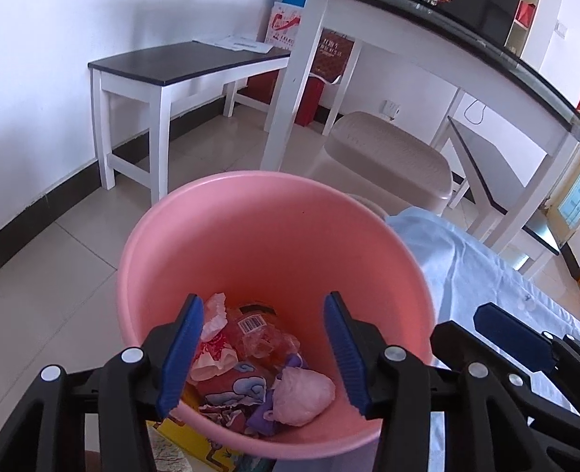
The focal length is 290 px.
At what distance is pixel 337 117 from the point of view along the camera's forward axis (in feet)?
5.563

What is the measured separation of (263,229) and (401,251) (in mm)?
130

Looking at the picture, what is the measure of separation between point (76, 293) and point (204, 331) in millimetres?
589

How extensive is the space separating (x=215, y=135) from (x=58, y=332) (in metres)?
1.130

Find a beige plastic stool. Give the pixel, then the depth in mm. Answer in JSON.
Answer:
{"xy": [386, 146], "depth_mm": 540}

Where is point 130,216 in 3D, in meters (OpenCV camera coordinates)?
(-0.509, -0.061, 0.833)

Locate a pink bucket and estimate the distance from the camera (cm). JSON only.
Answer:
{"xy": [268, 236], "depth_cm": 28.7}

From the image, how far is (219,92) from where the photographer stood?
140.0cm

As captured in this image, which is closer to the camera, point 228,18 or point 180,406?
point 180,406

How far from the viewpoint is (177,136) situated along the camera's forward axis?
1241 millimetres

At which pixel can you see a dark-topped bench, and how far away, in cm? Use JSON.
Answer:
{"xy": [183, 61], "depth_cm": 69.3}

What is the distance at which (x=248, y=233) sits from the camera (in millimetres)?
279

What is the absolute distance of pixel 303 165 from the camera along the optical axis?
1.371 meters

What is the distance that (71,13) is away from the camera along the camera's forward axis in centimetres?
41.2

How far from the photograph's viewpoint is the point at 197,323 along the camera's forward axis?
10.8 cm

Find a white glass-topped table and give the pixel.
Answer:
(410, 19)

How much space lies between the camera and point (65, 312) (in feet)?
1.835

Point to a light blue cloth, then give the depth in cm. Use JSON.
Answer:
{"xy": [481, 284], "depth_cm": 29.8}

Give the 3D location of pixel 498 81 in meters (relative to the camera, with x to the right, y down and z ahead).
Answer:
(0.410, -0.286, 0.394)

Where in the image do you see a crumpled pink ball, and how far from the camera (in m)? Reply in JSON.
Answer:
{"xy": [304, 395], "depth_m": 0.246}

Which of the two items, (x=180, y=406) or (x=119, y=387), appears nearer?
(x=119, y=387)

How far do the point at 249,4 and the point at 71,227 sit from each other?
1314 mm
